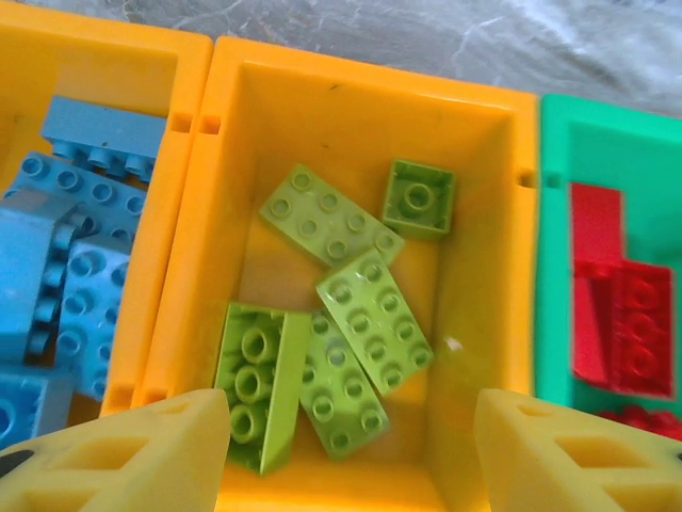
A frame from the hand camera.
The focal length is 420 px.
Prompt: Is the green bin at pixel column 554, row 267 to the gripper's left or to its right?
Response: right

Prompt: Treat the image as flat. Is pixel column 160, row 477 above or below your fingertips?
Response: below

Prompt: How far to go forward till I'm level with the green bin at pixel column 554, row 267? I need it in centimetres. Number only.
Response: 5.9

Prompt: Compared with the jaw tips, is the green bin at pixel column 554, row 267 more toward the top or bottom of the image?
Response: top

